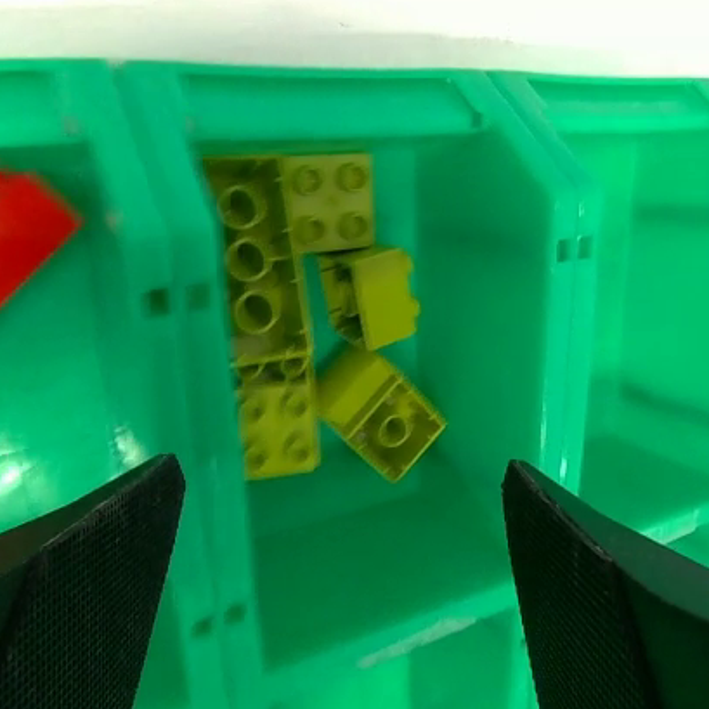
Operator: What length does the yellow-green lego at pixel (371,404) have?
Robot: 0.050 meters
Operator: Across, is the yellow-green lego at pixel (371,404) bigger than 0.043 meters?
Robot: no
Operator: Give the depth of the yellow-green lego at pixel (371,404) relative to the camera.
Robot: 0.251 meters
